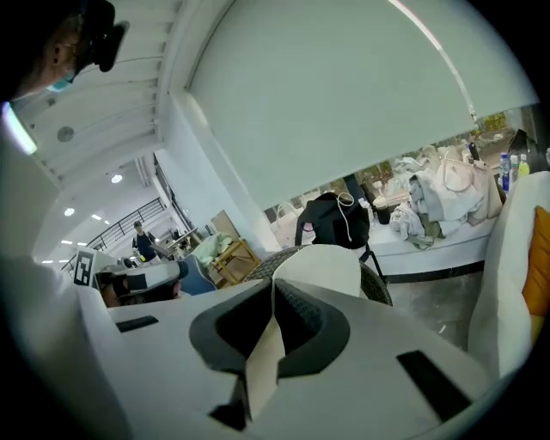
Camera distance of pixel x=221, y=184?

119.4 cm from the camera.

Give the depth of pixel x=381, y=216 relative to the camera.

It's 66.5 cm away.

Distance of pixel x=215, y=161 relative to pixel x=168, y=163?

Close to 174.2 cm.

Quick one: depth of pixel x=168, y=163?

It's 197.7 cm away.

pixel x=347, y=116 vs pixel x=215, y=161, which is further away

Pixel x=215, y=161 is further.

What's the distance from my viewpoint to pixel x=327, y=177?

Around 78.2 cm.

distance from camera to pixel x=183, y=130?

Its depth is about 111.9 cm.

